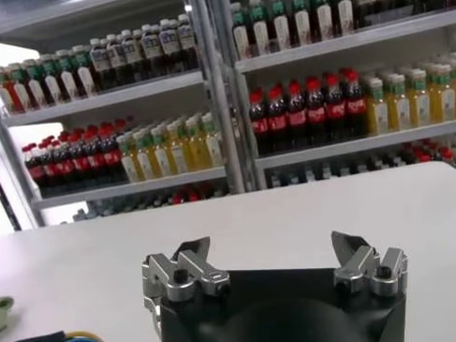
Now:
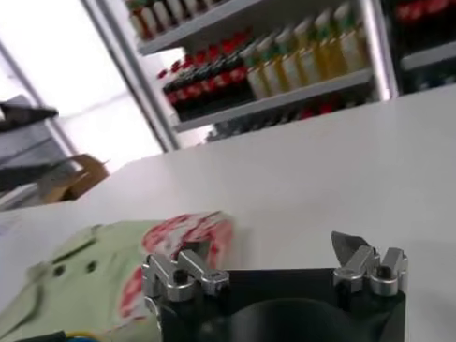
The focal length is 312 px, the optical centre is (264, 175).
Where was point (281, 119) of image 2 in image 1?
[154, 203]
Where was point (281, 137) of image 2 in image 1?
[121, 225]
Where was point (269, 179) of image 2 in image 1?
[91, 265]
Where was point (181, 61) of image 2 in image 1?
[52, 137]
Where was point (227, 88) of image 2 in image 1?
[99, 169]
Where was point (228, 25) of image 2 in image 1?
[112, 110]
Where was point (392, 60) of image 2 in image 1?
[246, 161]
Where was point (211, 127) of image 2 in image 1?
[81, 205]
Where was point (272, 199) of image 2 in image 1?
[85, 285]
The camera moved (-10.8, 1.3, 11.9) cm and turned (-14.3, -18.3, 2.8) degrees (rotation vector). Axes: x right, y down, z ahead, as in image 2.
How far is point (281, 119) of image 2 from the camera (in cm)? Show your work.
Same point in image 1: (154, 203)
Lens distortion: small
Corrected for the turn = (154, 203) rotated by (14.3, 18.3, -2.8) degrees = (257, 127)
Disparity in x = 257 − 281 = -24 px
Pixels from centre = 257 − 264 = -7 px
Depth = (focal length × move right − pixels from centre × move ahead) ÷ disparity = (312 × (-10.8) − (-7) × 11.9) ÷ (-24) = (-3369.6 − (-83.3)) ÷ (-24) = -3286.3 ÷ (-24) = 136.9 cm
